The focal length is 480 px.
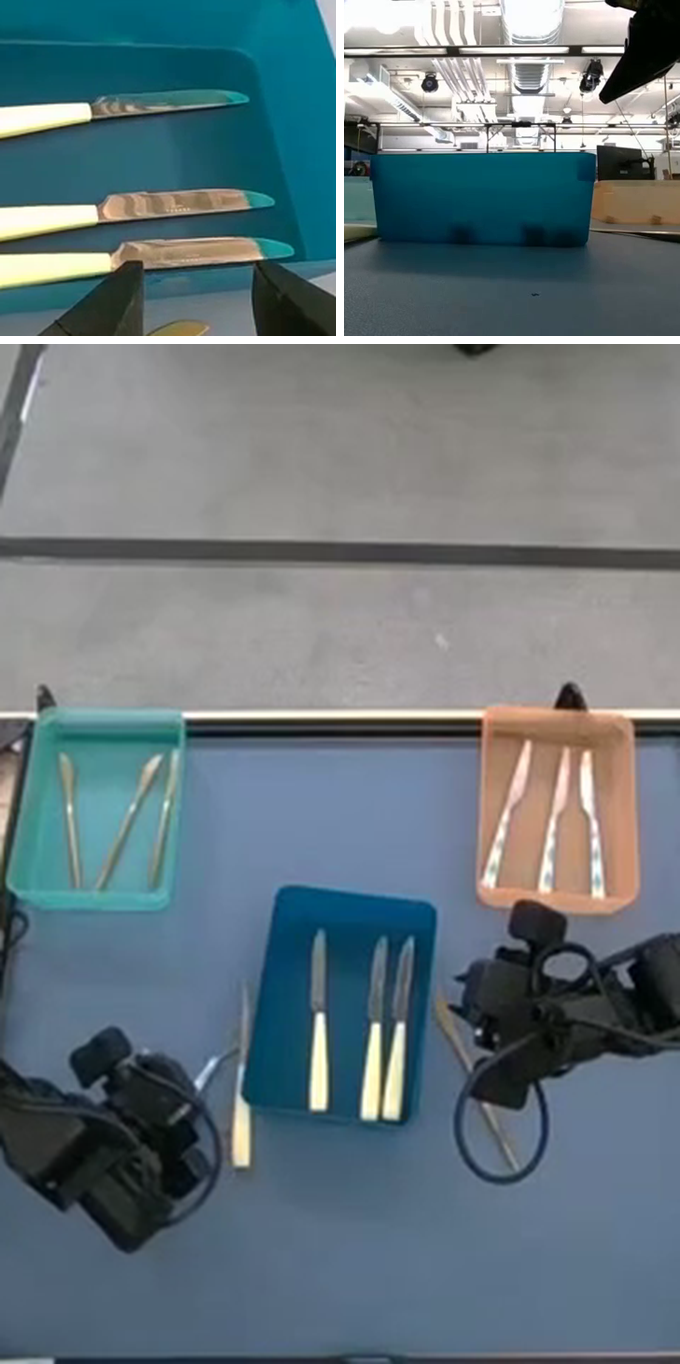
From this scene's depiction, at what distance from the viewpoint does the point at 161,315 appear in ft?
0.819

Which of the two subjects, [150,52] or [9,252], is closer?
[9,252]

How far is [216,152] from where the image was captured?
11.99 inches

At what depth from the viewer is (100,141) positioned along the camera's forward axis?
0.949 ft

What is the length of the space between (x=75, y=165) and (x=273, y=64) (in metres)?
0.146

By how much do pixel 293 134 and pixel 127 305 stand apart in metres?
0.243

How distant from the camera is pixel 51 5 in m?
0.292

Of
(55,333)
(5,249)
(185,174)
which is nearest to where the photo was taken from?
(55,333)

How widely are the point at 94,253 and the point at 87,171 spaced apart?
0.049 m

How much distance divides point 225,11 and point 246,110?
64 millimetres

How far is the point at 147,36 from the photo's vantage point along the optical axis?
1.058 ft

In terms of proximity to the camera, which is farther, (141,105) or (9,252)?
(141,105)

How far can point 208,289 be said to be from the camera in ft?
0.831

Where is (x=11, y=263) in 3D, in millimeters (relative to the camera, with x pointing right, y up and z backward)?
(-76, -47, -233)

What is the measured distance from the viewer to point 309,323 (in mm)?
76

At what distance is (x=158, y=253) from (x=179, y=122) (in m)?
0.091

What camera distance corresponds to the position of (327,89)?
27.9 centimetres

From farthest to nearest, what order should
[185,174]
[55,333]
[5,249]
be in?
[185,174]
[5,249]
[55,333]

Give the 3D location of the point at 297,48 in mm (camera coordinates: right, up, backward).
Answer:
(79, 72, -301)

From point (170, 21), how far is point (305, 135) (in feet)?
0.368

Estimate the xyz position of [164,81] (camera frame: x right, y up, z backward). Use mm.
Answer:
(-2, 56, -321)

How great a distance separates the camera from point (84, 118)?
0.288 meters
